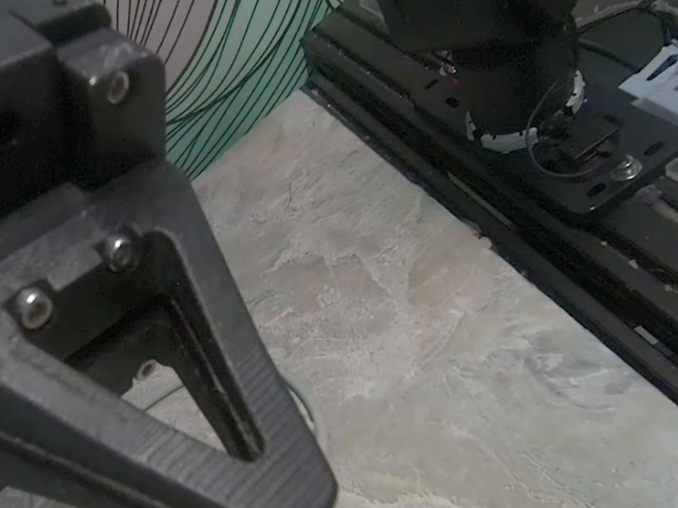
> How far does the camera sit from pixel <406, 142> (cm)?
52.6
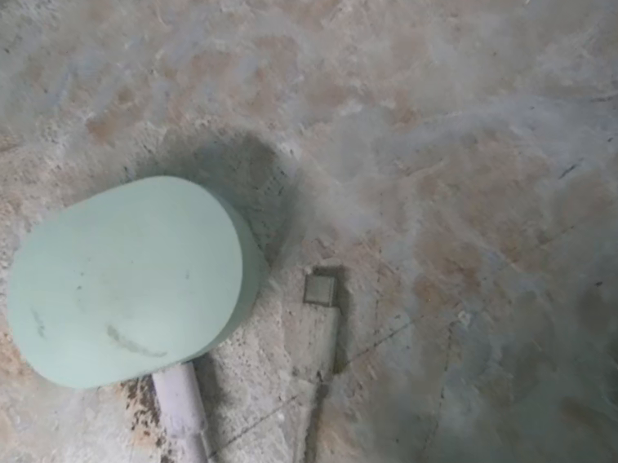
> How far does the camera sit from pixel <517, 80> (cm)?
13.9
